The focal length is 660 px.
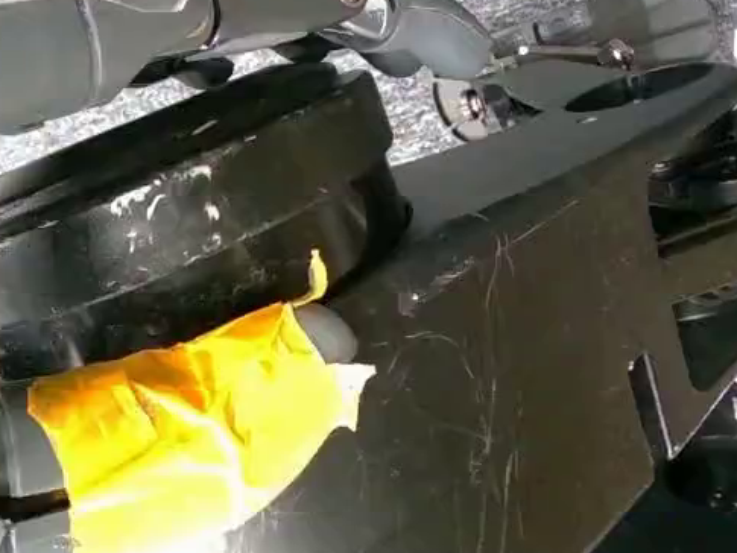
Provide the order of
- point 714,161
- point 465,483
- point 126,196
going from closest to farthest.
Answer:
point 126,196
point 465,483
point 714,161

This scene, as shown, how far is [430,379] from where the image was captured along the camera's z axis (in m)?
0.142

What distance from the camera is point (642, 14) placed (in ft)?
1.821

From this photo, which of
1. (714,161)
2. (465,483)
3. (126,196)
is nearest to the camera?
(126,196)

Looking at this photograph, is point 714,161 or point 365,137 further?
point 714,161

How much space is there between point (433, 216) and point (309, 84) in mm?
44

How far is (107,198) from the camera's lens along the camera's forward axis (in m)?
0.110

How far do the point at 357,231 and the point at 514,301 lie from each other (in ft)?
0.136

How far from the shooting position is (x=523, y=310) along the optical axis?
0.513ft

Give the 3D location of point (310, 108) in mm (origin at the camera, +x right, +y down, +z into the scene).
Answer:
(-11, -33, 127)

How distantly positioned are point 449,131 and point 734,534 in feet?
1.478

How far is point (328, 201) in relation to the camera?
13.1 cm

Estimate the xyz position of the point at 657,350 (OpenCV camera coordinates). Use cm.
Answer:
(8.1, 2.1, 19.0)

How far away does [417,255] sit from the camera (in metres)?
0.143

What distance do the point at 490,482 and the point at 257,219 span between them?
84 mm

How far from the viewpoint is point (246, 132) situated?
11.8cm

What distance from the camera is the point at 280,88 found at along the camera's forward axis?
5.37 inches

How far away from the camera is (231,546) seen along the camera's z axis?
0.409 feet

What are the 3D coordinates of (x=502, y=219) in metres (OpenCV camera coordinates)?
(0.031, -0.013, 0.153)

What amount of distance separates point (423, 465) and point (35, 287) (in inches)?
3.41

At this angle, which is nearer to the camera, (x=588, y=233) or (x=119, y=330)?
(x=119, y=330)
